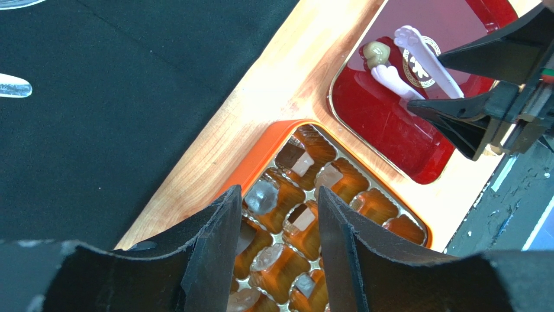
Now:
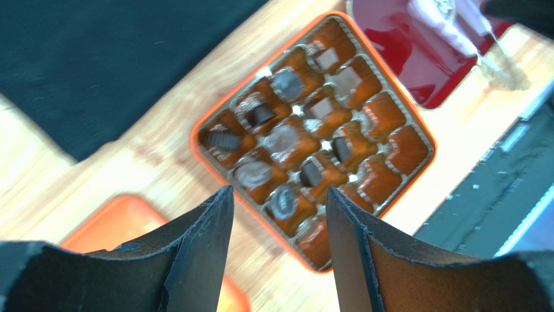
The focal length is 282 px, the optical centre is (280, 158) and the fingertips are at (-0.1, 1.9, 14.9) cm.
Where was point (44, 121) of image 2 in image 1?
out of view
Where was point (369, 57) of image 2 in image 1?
[350, 158]
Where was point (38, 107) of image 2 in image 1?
out of view
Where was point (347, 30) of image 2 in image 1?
[323, 134]
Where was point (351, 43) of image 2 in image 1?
[330, 146]
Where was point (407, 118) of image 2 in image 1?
[399, 209]
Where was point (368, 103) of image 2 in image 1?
[360, 195]
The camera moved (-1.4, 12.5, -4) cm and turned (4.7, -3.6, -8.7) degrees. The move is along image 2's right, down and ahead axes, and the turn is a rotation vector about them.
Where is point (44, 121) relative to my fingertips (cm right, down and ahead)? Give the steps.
In image 1: out of view, so can't triangulate
Estimated depth: about 23.8 cm
Right of the camera: about -20.2 cm
Down from the camera: about -3.2 cm
From the fingertips = (right, down, depth) - fingertips = (-20.2, -3.2, 23.8) - (-0.1, 1.9, 14.9) = (-20.1, -5.1, 8.9) cm
Would the fingertips close on that exact spot? no
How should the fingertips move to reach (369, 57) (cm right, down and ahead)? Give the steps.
In image 1: (350, 158)
Lens distortion: small
Corrected for the turn = (350, 158) rotated by (-4.7, 3.6, 8.7) degrees = (367, 194)
Disparity in y = 194 - 57 = 137 px
Pixels from centre = 194 - 158 = 36 px
Depth = (focal length * move down - pixels from centre * move ahead) / disparity = (282 * 12.5 - 36 * (-4)) / 137 = (3525 - (-144)) / 137 = 3669 / 137 = 26.8 cm
Right of the camera: about 8.5 cm
Down from the camera: about -9.7 cm
From the fingertips = (right, down, depth) - fingertips = (8.5, -9.7, 26.8) - (-0.1, 1.9, 14.9) = (8.6, -11.6, 11.9) cm
Would the fingertips close on that exact spot? no
